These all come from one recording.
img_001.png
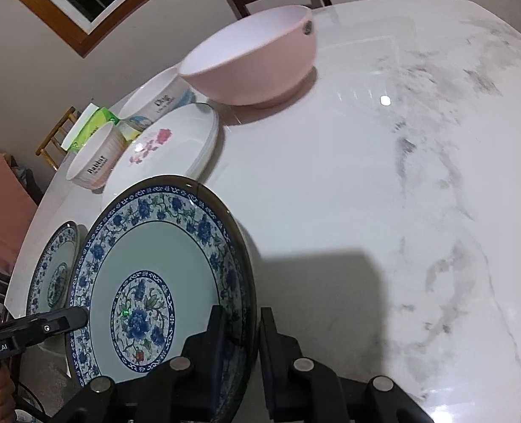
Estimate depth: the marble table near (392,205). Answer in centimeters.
15.2
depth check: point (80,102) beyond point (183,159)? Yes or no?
Yes.
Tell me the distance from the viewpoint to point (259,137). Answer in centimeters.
24.5
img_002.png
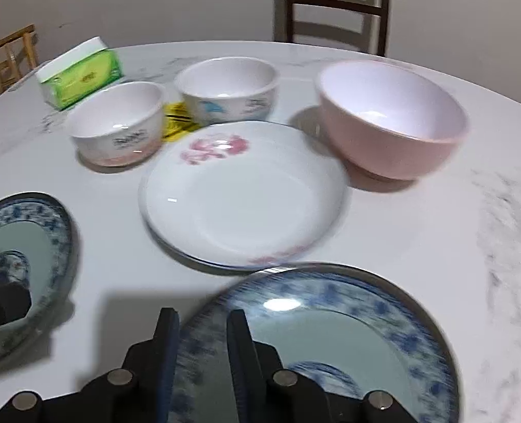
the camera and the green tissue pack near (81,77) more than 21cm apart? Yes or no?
Yes.
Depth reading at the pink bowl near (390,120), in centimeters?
33.5
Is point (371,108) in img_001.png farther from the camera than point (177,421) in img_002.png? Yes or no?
Yes.
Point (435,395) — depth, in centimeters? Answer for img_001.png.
8.4
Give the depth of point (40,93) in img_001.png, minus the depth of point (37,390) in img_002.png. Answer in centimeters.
96.7
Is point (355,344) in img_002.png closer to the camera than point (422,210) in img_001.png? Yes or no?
No.
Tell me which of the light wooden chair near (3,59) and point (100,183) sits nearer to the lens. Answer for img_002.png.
point (100,183)
